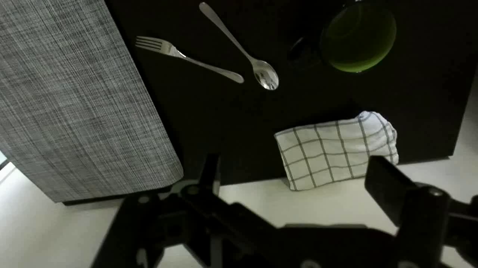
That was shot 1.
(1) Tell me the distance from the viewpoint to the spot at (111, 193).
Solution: around 24.2 inches
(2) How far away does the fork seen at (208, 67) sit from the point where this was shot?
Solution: around 18.1 inches
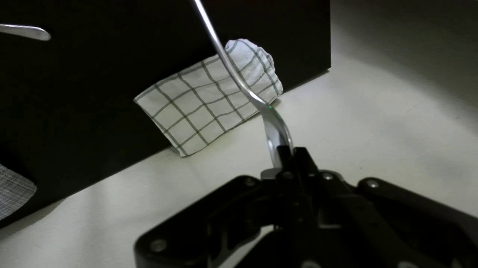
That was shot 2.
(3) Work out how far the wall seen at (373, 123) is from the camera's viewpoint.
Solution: around 17.2 inches
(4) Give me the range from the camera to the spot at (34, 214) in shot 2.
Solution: around 19.4 inches
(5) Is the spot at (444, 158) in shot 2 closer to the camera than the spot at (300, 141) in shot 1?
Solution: yes
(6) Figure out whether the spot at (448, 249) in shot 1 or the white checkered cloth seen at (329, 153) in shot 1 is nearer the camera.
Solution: the spot at (448, 249) in shot 1
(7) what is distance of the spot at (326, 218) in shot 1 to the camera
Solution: around 20.2 inches
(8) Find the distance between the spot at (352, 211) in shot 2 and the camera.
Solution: around 3.7 inches
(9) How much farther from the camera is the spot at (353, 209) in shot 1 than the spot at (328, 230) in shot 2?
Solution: 16.5 inches
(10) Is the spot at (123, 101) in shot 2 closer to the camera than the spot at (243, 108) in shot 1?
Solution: yes
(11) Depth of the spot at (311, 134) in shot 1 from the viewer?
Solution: around 20.2 inches
